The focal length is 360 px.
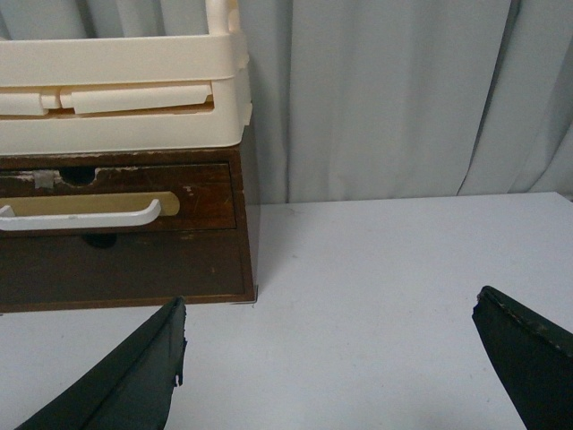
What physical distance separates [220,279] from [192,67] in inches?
9.83

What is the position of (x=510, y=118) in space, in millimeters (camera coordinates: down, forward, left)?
(-174, 611, -387)

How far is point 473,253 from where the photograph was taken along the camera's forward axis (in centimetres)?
56.4

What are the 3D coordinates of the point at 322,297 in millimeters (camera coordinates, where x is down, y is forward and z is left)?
(107, 487, -49)

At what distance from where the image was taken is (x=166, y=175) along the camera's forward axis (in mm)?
375

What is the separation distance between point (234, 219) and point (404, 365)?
24.9 cm

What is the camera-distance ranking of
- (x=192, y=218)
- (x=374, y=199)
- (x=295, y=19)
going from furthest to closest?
(x=374, y=199) > (x=295, y=19) > (x=192, y=218)

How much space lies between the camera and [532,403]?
0.265 feet

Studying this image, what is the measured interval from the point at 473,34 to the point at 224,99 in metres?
0.422

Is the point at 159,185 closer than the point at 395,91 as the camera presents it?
Yes

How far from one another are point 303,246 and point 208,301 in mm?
187

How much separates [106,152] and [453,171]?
0.588m

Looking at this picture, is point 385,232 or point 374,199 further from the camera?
point 374,199

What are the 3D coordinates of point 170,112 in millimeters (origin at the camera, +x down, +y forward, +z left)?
(-106, 351, 115)

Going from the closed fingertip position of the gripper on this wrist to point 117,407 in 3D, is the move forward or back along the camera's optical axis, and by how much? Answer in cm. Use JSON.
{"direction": "back", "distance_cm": 3.3}

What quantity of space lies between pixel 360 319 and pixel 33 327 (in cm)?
41.5

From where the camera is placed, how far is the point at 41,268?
0.430m

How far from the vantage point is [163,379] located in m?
0.085

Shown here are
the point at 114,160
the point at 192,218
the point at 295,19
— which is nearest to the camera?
the point at 114,160

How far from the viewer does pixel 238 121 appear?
36.9 centimetres

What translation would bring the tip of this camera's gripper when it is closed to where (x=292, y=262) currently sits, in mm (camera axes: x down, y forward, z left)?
(45, 452, -1)

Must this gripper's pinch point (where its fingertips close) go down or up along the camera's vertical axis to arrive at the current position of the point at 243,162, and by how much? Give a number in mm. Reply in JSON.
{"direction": "up", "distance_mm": 86}

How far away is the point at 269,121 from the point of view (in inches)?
24.01

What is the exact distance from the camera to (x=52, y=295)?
45.5 cm

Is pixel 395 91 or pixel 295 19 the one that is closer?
pixel 295 19

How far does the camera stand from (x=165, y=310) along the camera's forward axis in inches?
3.55

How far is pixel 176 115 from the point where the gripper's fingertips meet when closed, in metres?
0.302
